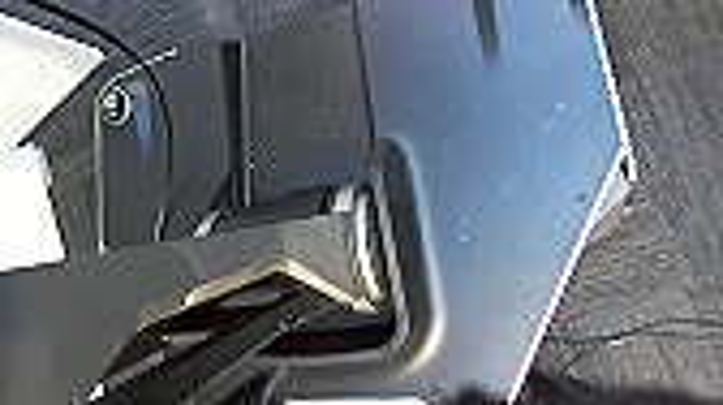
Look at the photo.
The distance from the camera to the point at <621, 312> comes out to 0.591 m.
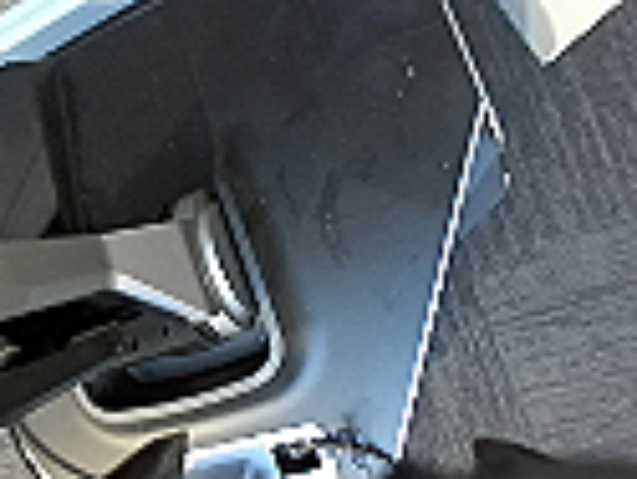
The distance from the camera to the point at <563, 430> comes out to 0.648 m.
